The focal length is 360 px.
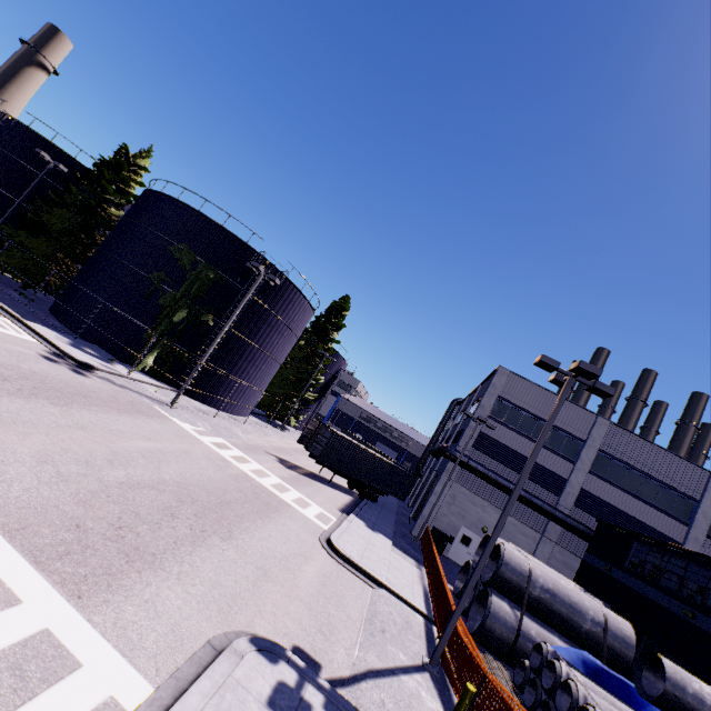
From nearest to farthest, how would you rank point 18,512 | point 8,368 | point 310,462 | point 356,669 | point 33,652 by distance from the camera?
point 33,652
point 18,512
point 356,669
point 8,368
point 310,462

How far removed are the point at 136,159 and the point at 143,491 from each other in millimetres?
33543

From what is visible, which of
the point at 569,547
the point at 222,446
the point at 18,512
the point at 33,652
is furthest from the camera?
the point at 569,547

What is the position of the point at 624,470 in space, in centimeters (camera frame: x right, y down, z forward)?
(2005, 856, 2645)

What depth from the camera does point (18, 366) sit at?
14.0 metres

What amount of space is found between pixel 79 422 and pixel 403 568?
15.2 meters

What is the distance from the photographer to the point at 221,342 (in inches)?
1069

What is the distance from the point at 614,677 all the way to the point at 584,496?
57.4 feet

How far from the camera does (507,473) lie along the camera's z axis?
27328 mm

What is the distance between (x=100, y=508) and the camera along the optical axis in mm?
8641

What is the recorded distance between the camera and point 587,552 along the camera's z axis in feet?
74.3

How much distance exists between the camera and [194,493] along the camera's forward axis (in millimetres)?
12391

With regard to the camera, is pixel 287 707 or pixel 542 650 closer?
pixel 287 707

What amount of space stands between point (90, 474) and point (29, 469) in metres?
1.49

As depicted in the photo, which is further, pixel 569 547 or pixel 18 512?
pixel 569 547

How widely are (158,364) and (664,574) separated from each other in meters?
31.5

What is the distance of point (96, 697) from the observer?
4801 millimetres

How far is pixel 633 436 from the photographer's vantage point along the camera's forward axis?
26891 mm

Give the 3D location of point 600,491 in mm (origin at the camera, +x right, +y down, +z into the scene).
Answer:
(18045, 10025, 26188)

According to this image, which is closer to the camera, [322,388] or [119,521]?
[119,521]

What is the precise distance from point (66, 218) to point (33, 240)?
3068mm

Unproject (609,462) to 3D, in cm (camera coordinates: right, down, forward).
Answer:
(1909, 806, 2673)

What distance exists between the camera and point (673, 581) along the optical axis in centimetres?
1605
